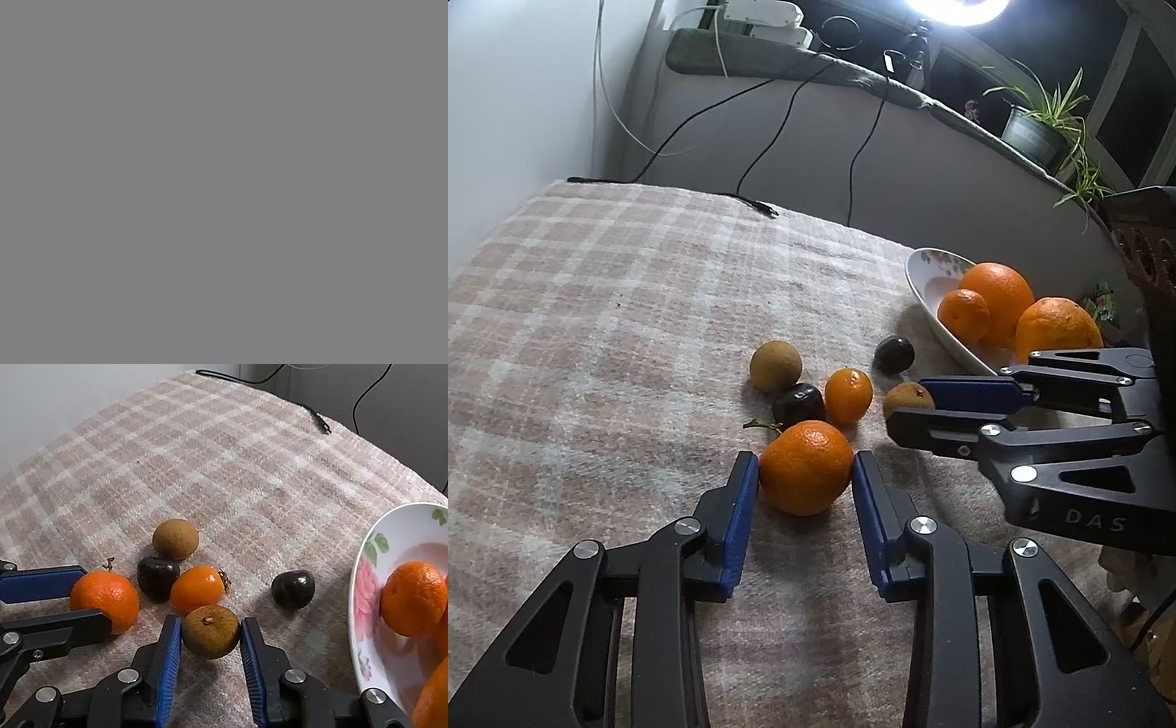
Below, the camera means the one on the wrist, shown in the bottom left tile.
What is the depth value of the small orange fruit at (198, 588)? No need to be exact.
roughly 14 cm
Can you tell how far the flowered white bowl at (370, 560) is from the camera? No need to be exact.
roughly 13 cm
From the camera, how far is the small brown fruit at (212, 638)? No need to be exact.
roughly 11 cm
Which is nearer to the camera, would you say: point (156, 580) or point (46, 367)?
point (156, 580)
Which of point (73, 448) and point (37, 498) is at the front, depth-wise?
point (37, 498)
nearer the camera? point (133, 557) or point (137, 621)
point (137, 621)
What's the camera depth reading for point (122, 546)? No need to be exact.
roughly 17 cm
